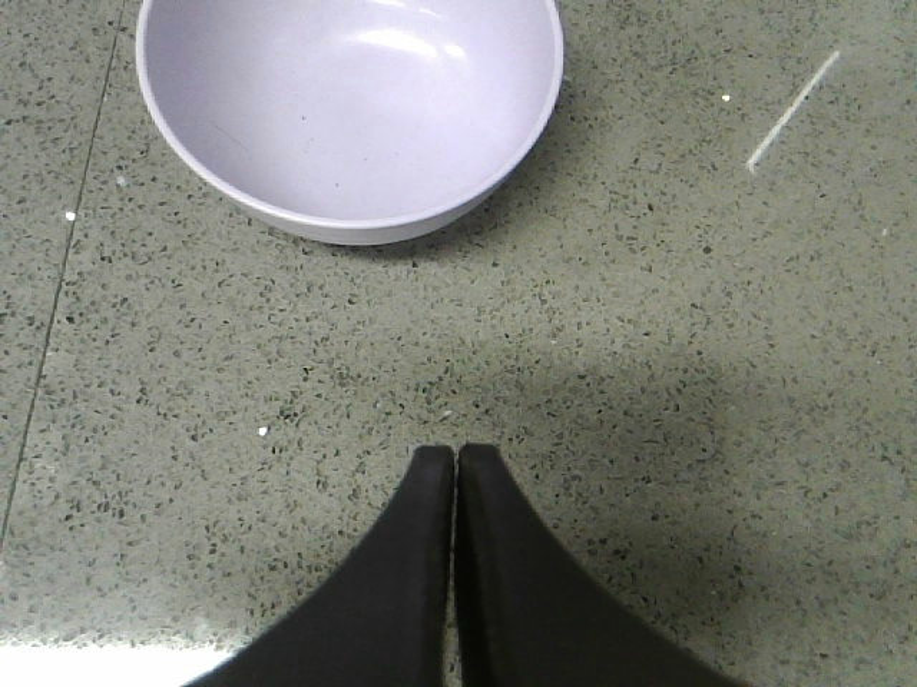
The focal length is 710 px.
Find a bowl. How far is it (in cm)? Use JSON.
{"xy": [358, 122], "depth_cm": 27.2}
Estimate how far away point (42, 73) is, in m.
0.281
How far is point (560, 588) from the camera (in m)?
0.076
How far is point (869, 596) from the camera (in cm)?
24.0
